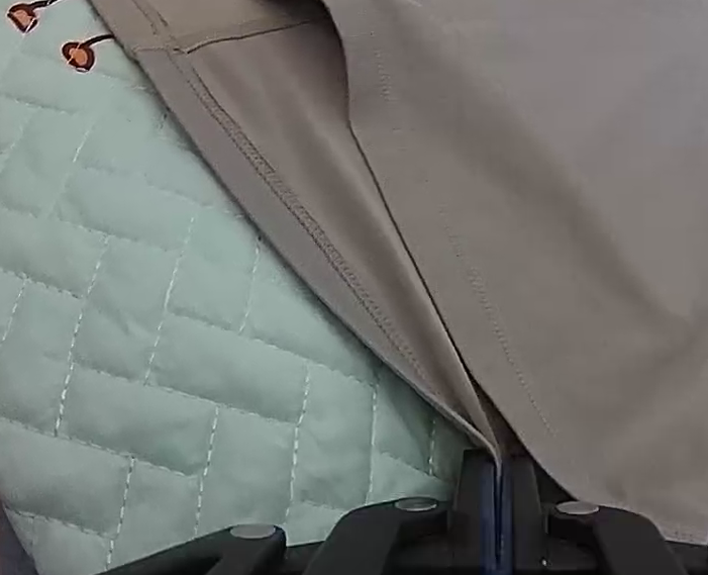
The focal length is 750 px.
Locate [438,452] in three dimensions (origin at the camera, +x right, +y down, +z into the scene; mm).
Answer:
(17, 34, 153)

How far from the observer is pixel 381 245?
176mm

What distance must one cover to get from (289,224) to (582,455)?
0.083m

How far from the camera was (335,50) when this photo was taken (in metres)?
0.218

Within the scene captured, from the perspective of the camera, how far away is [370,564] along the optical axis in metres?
0.084

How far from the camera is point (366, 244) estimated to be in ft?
0.578

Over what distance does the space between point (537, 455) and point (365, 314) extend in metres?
0.048

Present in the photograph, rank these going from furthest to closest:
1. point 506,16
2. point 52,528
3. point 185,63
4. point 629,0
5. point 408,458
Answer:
point 629,0 > point 506,16 > point 185,63 > point 408,458 > point 52,528

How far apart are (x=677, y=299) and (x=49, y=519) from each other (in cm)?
17.1

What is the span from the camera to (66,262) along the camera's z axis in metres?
0.151

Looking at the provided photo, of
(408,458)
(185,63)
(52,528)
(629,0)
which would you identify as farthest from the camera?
(629,0)

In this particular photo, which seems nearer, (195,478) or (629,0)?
(195,478)

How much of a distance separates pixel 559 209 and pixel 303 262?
79 mm

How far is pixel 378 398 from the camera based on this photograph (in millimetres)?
156

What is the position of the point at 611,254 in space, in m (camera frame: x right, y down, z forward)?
(0.071, -0.009, 0.201)

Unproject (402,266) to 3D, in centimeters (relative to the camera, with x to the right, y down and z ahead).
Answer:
(1.1, -0.5, 17.4)

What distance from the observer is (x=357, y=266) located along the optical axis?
0.564ft

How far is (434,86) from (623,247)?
0.235 feet

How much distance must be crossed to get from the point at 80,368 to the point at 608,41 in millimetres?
247

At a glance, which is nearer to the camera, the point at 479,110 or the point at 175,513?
the point at 175,513

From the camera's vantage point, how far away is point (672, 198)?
0.761ft

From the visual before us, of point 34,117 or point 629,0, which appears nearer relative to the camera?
point 34,117

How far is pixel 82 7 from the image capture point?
0.198m
